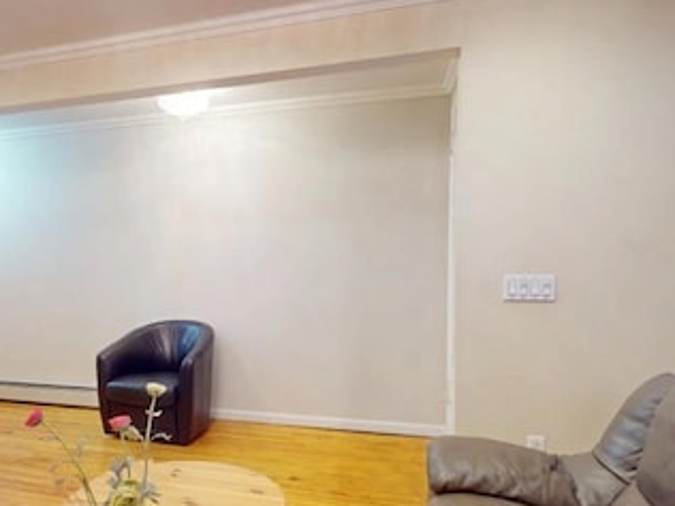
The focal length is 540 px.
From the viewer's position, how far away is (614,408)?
2.68 m

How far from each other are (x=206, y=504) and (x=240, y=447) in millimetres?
2133

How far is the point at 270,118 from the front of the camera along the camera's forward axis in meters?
4.41

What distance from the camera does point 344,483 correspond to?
3.14 m

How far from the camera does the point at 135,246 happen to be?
4.54 meters

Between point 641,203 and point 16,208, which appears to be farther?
point 16,208

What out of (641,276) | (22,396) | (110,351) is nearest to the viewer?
(641,276)

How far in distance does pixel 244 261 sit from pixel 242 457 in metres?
1.63

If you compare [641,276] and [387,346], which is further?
[387,346]

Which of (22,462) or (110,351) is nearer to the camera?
(22,462)

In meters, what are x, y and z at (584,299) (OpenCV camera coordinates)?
(1.08, 0.23, 2.71)

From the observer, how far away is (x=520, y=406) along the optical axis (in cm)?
271

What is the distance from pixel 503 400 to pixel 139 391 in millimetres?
2284

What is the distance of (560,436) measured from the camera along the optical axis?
270 centimetres

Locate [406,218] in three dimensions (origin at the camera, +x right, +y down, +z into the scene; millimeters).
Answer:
(474, -245, 4290)

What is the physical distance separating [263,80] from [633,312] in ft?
7.05

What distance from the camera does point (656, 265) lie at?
269 centimetres

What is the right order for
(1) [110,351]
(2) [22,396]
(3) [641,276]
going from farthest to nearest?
(2) [22,396] > (1) [110,351] > (3) [641,276]

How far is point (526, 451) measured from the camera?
2.23m

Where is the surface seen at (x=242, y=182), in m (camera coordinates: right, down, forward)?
(-0.82, -0.58, 4.43)

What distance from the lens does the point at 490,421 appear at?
2.72 metres

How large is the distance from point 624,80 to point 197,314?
10.6 feet

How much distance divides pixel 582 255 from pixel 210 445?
8.53 feet
